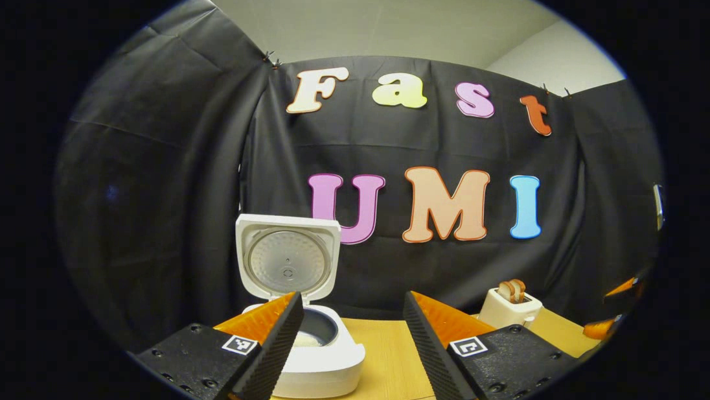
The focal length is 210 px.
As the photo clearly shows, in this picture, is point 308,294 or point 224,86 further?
point 224,86

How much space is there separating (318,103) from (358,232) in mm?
659

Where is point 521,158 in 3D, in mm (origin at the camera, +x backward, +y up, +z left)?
(-678, 211, -734)

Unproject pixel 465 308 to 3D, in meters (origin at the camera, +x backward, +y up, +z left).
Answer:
(-0.685, -0.532, -0.476)

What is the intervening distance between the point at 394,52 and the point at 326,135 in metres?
0.68

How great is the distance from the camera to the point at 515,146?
685mm

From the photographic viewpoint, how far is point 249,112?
768mm

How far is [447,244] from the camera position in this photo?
724 millimetres

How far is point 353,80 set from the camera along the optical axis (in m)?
0.81

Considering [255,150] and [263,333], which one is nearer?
[263,333]

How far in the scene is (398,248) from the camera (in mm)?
754

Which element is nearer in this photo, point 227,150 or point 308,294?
point 308,294

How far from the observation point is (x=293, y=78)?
857 mm

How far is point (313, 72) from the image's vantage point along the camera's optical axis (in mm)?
844

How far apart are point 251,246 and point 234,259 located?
0.44 m

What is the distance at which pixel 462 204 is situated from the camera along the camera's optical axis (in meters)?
0.72

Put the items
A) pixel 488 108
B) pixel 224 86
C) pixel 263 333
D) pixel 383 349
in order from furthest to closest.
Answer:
1. pixel 488 108
2. pixel 224 86
3. pixel 383 349
4. pixel 263 333

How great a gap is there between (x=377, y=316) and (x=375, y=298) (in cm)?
10.6

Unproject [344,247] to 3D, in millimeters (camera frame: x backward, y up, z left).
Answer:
(-788, -210, 40)

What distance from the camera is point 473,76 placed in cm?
73.3

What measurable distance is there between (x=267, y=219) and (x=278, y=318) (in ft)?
1.13

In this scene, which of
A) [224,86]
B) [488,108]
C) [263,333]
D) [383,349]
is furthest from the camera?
[488,108]

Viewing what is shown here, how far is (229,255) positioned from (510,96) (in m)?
1.52
